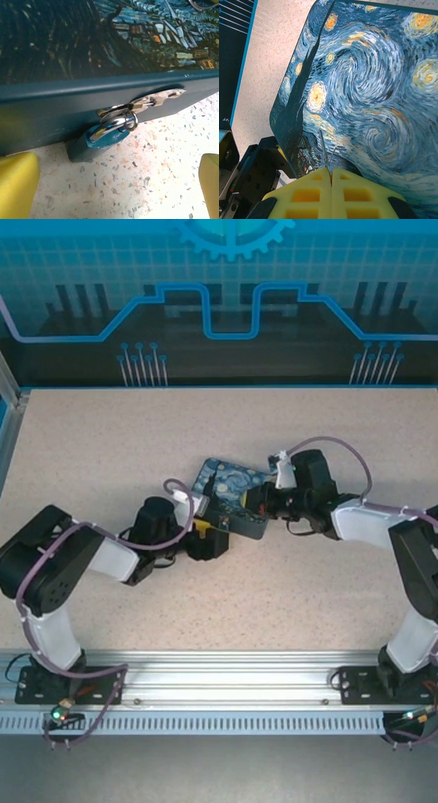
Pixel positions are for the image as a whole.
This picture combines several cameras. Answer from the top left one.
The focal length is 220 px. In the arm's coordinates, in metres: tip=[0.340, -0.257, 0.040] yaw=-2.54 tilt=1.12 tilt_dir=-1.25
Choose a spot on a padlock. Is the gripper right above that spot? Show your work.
Padlock: at (107, 134)
Where the gripper would land: (91, 175)
Error right in the picture: about -0.007 m (as if seen from straight overhead; perspective puts the point's pixel right of the landing spot)
Error up in the picture: about 0.011 m
Picture right, in the arm's axes = (cos(yaw), sin(yaw)) = (cos(-2.54), sin(-2.54)) = (-0.824, -0.566)
Picture up, in the arm's axes = (-sin(yaw), cos(yaw)) = (0.566, -0.824)
Move = error right * picture right + error up * picture up = -0.007 * (-0.824, -0.566) + 0.011 * (0.566, -0.824) = (0.012, -0.005) m
Target = tip + move = (0.340, -0.257) + (0.012, -0.005) = (0.352, -0.262) m
Distance to move = sqrt(0.012^2 + (-0.005)^2) = 0.013 m
Lined up (within 0.02 m)? 0.013 < 0.02, so yes
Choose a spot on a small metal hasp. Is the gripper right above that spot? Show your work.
Small metal hasp: at (157, 100)
Where the gripper would land: (91, 175)
Error right in the picture: about -0.002 m
Error up in the picture: about 0.015 m
Picture right, in the arm's axes = (cos(yaw), sin(yaw)) = (cos(-2.54), sin(-2.54)) = (-0.824, -0.566)
Picture up, in the arm's axes = (-sin(yaw), cos(yaw)) = (0.566, -0.824)
Move = error right * picture right + error up * picture up = -0.002 * (-0.824, -0.566) + 0.015 * (0.566, -0.824) = (0.010, -0.011) m
Target = tip + move = (0.340, -0.257) + (0.010, -0.011) = (0.350, -0.268) m
Distance to move = sqrt(0.010^2 + (-0.011)^2) = 0.015 m
Lined up (within 0.02 m)? 0.015 < 0.02, so yes
